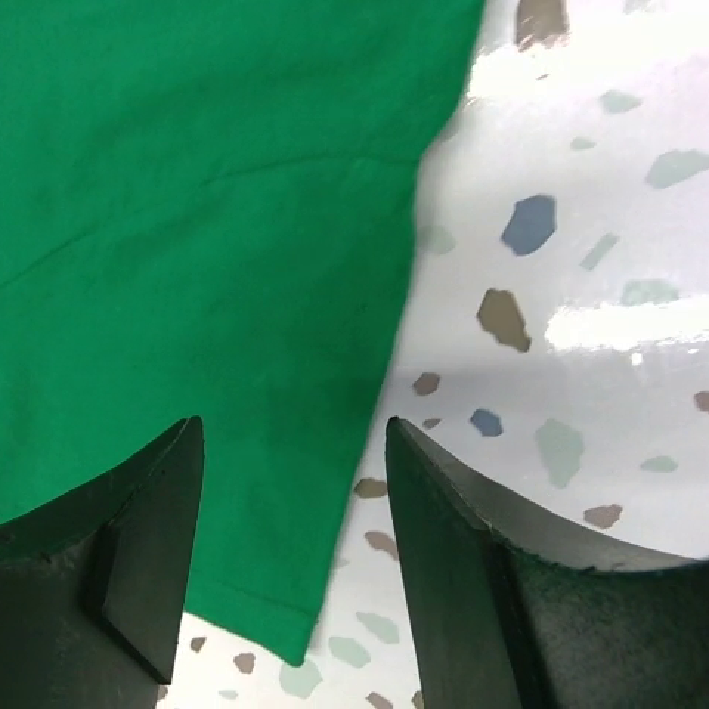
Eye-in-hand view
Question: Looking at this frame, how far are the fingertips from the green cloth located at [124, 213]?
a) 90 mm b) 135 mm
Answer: a) 90 mm

